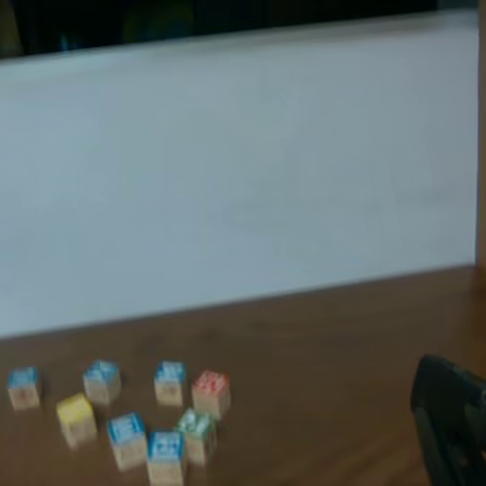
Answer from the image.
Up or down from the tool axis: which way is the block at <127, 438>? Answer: Down
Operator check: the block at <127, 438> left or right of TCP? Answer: Left
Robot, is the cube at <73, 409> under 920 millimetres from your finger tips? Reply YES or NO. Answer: YES
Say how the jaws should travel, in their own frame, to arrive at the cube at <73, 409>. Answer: Left 0.111 metres, then down 0.265 metres, then forward 0.256 metres
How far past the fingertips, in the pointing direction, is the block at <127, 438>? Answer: Approx. 0.213 metres
